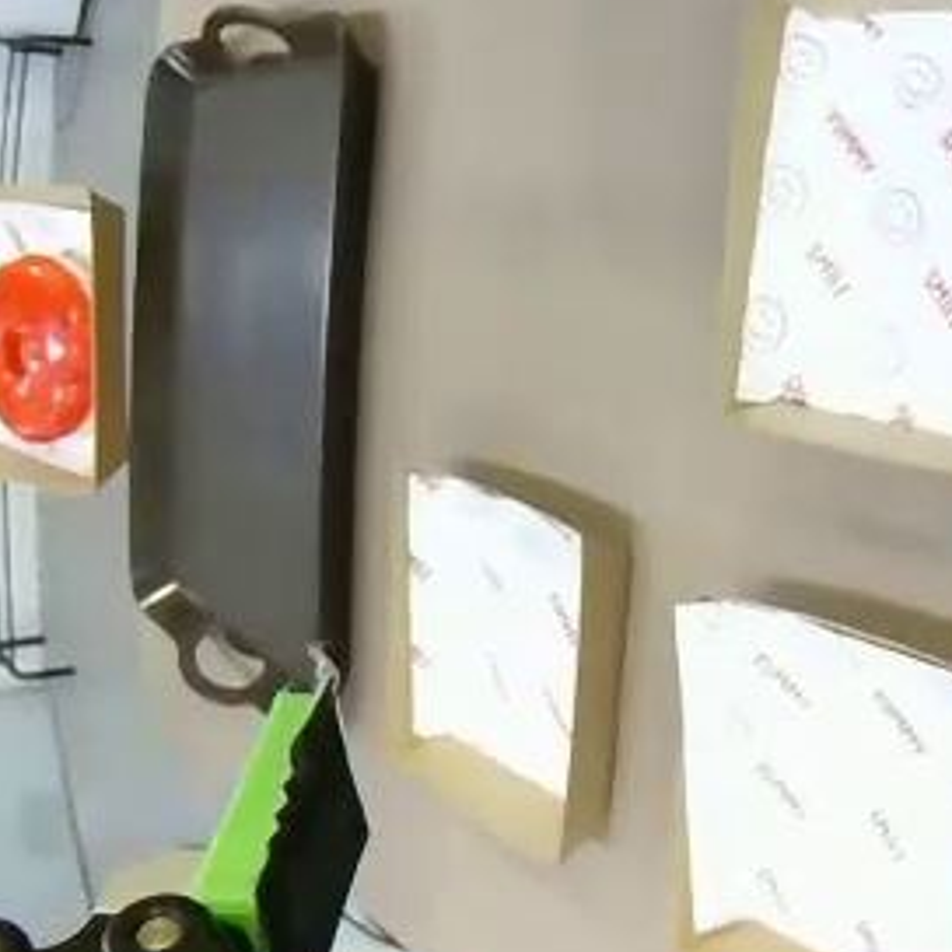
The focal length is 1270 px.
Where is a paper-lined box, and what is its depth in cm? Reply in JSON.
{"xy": [519, 568], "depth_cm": 51.0}
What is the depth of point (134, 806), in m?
3.21
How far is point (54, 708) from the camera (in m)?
3.68
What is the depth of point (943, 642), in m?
0.39
